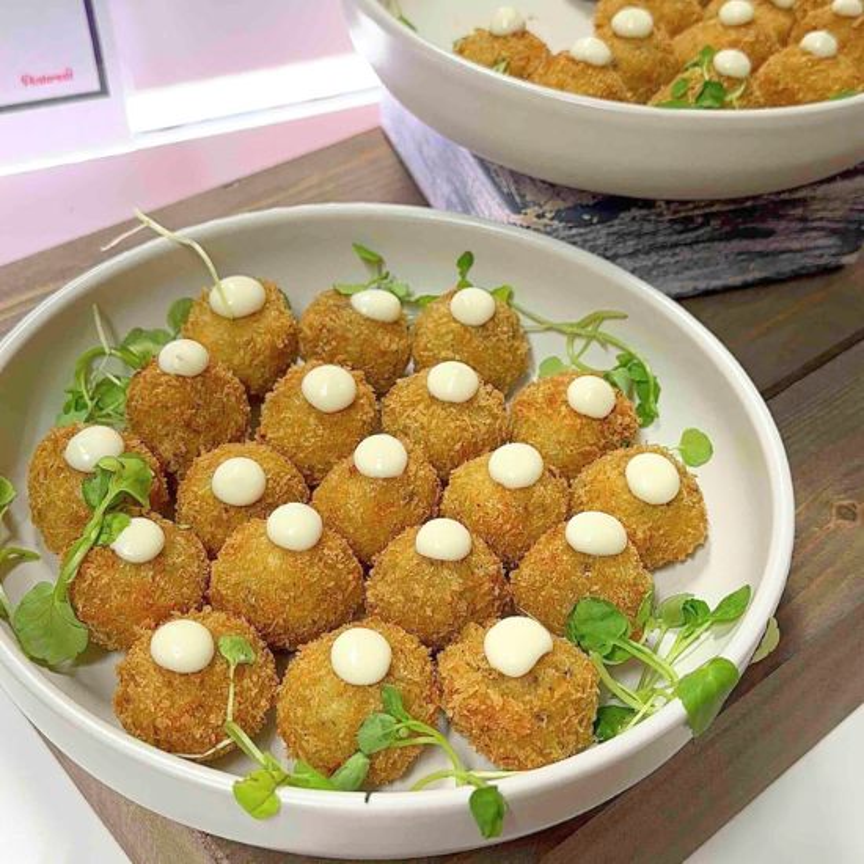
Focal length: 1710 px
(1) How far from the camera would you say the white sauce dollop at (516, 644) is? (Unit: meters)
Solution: 0.424 m
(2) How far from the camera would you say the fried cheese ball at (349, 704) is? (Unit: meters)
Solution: 0.417 m
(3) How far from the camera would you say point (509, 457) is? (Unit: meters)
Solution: 0.471 m
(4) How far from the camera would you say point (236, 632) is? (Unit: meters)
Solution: 0.435 m
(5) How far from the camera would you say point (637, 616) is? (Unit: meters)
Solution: 0.456 m
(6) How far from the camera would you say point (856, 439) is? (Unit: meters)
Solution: 0.554 m
